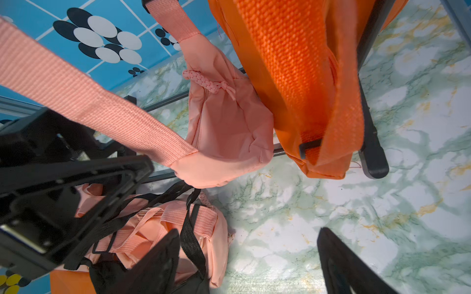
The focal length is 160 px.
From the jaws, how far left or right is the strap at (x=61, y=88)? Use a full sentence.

To be in line with the strap at (x=61, y=88), the fingertips should slide 10.1 centimetres left.

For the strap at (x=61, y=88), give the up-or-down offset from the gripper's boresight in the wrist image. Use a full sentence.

The gripper-frame vertical offset from the gripper line to the strap at (x=61, y=88) comes out to 7.3 centimetres up.

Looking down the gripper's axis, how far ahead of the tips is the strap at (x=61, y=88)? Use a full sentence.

The fingertips would draw even with the strap at (x=61, y=88) after a forward move of 2.9 centimetres.

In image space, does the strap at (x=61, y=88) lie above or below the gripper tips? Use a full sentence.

The strap at (x=61, y=88) appears above the gripper tips in the image.

